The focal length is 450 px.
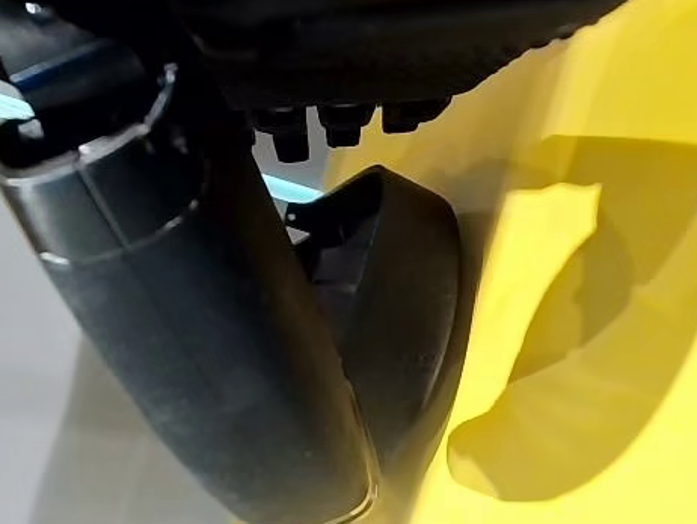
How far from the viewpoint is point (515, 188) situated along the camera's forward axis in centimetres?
18.4

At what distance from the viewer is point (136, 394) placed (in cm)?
6.2

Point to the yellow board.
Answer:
(632, 423)

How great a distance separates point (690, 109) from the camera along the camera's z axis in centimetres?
13.0

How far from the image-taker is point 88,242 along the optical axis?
0.160 ft

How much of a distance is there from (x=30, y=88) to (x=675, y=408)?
0.454 ft

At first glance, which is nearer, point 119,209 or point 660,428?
point 119,209

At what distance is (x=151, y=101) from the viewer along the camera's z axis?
0.049 meters

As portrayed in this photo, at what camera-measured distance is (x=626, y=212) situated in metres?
0.138

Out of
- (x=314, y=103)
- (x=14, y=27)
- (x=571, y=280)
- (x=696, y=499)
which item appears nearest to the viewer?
(x=14, y=27)

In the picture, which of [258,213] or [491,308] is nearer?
[258,213]

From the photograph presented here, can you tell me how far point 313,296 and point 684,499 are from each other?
0.314 feet

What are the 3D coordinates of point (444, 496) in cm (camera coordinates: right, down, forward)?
(3.5, 8.7, 17.3)

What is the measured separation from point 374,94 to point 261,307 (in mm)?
36

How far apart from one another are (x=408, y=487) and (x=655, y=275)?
12.5cm

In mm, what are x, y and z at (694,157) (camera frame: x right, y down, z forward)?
(86, -26, 124)

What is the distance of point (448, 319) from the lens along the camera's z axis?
0.176m

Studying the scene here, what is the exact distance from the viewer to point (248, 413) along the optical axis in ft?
0.218
